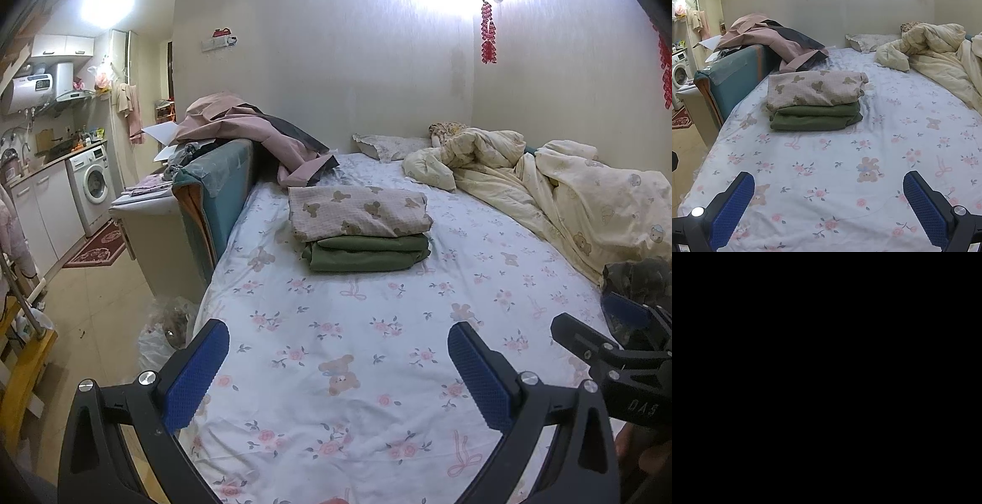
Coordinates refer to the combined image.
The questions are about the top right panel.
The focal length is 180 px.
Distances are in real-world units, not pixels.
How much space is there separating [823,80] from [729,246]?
0.508 metres

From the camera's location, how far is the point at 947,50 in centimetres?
74.9

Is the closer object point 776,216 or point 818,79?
point 776,216

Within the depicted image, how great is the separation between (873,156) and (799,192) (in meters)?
0.189

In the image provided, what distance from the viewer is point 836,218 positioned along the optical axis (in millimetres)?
285

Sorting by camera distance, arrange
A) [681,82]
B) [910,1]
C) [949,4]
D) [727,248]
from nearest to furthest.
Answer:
[727,248]
[949,4]
[910,1]
[681,82]

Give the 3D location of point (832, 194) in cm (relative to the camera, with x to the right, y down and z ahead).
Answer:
(1.0, 13.4, 33.8)

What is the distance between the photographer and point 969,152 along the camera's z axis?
350mm

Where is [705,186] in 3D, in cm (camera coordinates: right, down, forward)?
(-28.9, 14.7, 34.3)

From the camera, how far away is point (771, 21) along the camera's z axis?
119.4 cm

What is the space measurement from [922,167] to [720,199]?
38.5 centimetres

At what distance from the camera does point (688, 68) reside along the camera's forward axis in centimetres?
216.3

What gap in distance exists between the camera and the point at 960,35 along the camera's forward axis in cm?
68.0

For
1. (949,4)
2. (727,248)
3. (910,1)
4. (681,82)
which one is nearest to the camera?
(727,248)

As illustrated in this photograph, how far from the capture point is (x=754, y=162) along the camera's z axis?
42.6 cm

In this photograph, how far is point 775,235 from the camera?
261 mm

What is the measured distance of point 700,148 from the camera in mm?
1240

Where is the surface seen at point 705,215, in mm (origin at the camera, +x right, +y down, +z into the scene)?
(-56, 41, 62)

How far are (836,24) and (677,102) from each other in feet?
8.037

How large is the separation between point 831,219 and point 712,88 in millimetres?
517

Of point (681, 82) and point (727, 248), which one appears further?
point (681, 82)

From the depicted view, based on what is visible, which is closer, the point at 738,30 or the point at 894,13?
the point at 738,30

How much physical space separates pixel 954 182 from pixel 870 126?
11.22 inches
